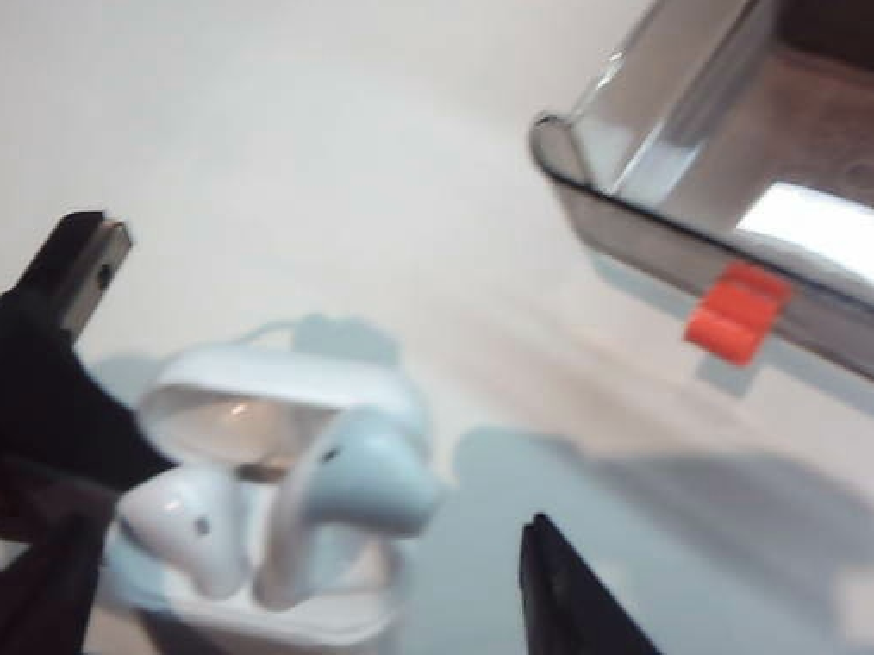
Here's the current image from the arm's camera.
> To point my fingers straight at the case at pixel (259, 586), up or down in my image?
Down
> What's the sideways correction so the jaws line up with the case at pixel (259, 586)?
Left: 0.008 m
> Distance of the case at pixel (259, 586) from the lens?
0.103 m
